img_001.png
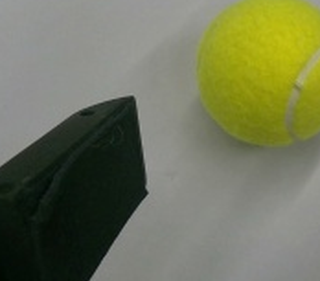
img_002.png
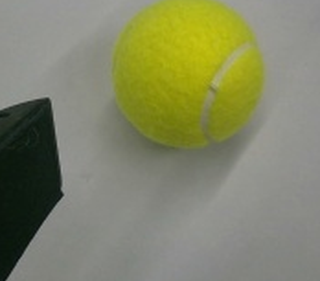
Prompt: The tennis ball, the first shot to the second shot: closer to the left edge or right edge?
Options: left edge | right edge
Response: left edge

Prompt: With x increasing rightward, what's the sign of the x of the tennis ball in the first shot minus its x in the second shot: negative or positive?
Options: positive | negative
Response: positive

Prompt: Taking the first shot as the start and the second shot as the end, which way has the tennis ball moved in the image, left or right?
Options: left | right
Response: left

